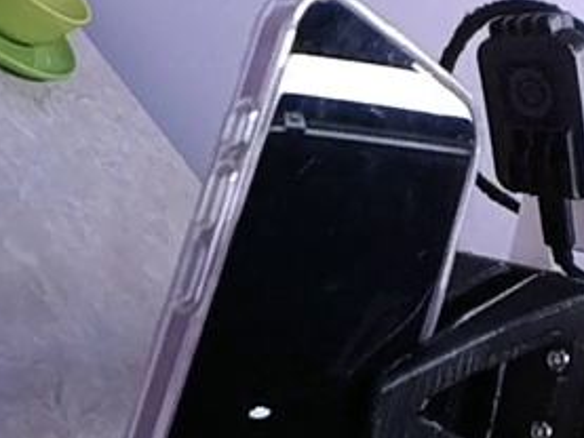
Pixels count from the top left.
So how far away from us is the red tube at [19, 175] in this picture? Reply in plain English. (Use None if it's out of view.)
None
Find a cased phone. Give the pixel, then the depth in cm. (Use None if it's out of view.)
[306, 342], 15.2 cm
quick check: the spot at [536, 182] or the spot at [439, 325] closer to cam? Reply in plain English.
The spot at [439, 325], by the look of it.
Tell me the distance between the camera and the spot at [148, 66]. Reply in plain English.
That's 82.0 cm.
